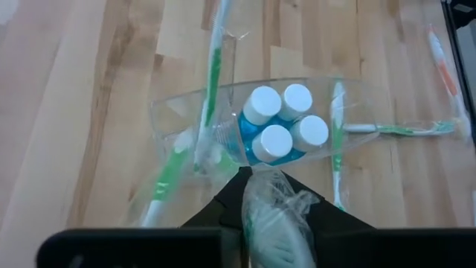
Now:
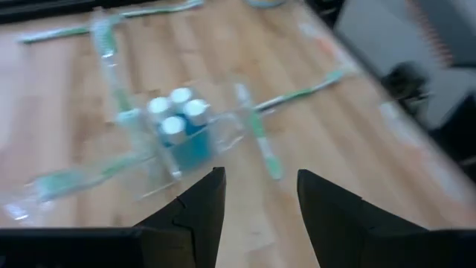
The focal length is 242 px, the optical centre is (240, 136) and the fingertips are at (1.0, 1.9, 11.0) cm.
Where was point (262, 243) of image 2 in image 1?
out of view
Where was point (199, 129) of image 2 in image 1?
[298, 155]
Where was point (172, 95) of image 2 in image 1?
[286, 91]
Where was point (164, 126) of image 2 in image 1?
[265, 143]
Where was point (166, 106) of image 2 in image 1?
[276, 112]
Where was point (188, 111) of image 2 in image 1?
[303, 132]
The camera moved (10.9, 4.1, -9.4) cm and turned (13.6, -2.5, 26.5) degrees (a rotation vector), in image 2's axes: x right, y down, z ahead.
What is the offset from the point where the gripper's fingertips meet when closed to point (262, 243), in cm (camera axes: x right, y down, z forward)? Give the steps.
Match in image 1: out of view, so can't triangulate
Depth ≈ 27.7 cm
Right of the camera ≈ 2.5 cm
Down from the camera ≈ 12.4 cm
Offset = (right, down, depth) - fingertips = (2.5, 12.4, 27.7) - (1.0, 1.9, 11.0) = (1.5, 10.5, 16.7) cm
Between the fingers? no
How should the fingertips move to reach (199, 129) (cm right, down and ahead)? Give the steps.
Match in image 1: (298, 155)
Lens distortion: small
Without the rotation = (298, 155) rotated by (-13.6, 2.5, -26.5) degrees = (327, 181)
Disparity in x = 327 - 199 = 128 px
Pixels from centre = 327 - 240 = 87 px
Depth = (focal length · move right - pixels from centre · move ahead) / disparity = (242 · 10.9 - 87 · (-9.4)) / 128 = (2637.8 - (-817.8)) / 128 = 3455.6 / 128 = 27.0 cm
Right of the camera = (x - centre x) · depth / focal length = (199 - 240) · 27.0 / 242 = -4.6 cm
Down from the camera = (y - centre y) · depth / focal length = (129 - 136) · 27.0 / 242 = -0.8 cm
Offset = (right, down, depth) - fingertips = (-4.6, -0.8, 27.0) - (1.0, 1.9, 11.0) = (-5.6, -2.7, 16.0) cm
Between the fingers? no
